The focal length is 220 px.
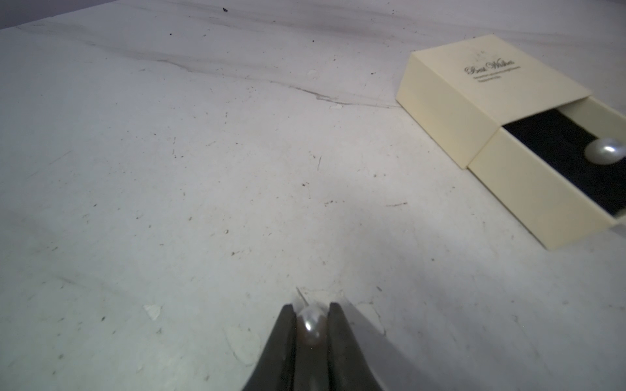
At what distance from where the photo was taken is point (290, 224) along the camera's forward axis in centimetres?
12.4

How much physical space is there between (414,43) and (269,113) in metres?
0.191

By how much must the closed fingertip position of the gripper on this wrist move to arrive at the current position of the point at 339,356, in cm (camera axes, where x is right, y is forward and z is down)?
(0.9, -2.9, -0.4)

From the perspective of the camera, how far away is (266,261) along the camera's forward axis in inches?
4.44

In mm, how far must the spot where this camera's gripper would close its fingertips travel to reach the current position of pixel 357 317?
22

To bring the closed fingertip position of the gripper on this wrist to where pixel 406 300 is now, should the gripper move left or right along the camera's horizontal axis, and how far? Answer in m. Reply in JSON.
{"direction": "right", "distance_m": 0.045}

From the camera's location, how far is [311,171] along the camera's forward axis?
0.145 metres

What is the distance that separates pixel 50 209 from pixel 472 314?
0.761 feet

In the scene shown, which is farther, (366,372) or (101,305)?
(101,305)

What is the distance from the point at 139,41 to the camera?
245mm

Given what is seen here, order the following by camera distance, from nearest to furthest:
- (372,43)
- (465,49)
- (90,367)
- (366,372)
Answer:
(366,372), (90,367), (465,49), (372,43)

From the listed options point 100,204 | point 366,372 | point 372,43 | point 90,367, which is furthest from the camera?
point 372,43

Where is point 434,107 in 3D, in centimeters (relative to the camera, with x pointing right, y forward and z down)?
(8.8, 15.4, -5.6)

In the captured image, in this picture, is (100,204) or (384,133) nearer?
(100,204)

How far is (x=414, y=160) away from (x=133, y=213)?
17.9cm

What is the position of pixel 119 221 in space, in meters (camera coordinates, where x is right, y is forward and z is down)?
(-0.108, 0.124, 0.015)

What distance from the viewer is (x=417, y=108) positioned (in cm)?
16.8

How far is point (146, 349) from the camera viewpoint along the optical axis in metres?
0.092

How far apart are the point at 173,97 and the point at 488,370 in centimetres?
25.7

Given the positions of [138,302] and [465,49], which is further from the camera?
[465,49]

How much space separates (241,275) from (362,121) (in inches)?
5.28

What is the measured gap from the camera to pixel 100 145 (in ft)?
0.511

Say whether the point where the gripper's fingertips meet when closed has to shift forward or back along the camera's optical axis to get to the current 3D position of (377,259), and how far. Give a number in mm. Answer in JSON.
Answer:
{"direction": "forward", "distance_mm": 19}

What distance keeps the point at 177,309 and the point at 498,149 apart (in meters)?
0.184

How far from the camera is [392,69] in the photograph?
215 millimetres

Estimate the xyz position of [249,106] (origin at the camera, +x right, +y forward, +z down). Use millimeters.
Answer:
(-49, 181, -66)

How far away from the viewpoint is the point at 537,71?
0.487 ft
